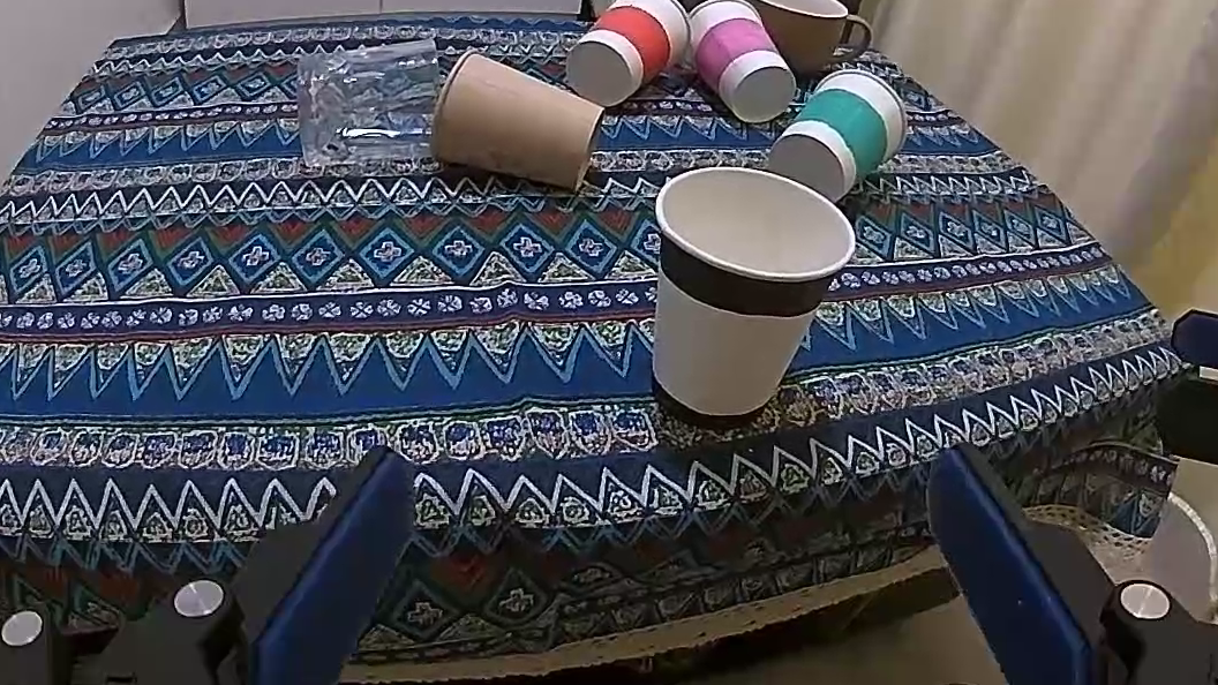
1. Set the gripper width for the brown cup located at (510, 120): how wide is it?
About 58 mm, judging by the image.
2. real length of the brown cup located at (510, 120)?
It measures roughly 89 mm.
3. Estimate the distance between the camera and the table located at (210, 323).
Its depth is about 276 mm.
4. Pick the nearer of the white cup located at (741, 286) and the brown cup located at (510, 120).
Pretty sure it's the white cup.
